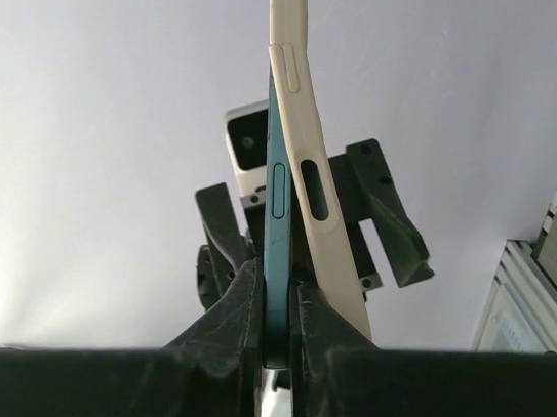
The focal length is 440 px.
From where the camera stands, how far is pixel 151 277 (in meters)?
0.75

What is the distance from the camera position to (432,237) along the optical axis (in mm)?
697

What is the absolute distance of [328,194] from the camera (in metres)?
0.12

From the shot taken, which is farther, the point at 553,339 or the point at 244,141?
the point at 553,339

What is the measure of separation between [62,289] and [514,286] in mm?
746

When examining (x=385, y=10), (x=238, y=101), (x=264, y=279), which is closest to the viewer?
(x=264, y=279)

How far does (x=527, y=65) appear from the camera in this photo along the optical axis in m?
0.56

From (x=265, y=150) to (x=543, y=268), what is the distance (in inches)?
20.28

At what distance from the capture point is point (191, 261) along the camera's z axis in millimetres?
730

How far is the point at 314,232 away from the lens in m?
0.12

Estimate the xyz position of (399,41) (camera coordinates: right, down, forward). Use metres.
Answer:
(0.150, -0.207, 0.552)

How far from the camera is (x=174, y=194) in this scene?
666mm

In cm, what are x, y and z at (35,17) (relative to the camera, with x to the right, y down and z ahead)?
(-29.5, -23.1, 54.7)

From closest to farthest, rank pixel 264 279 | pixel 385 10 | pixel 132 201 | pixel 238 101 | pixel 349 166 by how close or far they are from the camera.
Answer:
pixel 264 279, pixel 349 166, pixel 385 10, pixel 238 101, pixel 132 201

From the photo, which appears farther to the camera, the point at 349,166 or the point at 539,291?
the point at 539,291

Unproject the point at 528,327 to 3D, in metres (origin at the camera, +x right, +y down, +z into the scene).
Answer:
(0.361, 0.171, 0.622)

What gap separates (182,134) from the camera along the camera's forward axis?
61.8 centimetres

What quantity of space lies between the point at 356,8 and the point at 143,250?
0.48 meters

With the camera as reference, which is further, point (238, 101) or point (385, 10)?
point (238, 101)

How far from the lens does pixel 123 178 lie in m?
0.65

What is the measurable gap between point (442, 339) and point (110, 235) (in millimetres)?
615

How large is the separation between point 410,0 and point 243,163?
1.154ft

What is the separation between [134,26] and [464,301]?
0.67 m
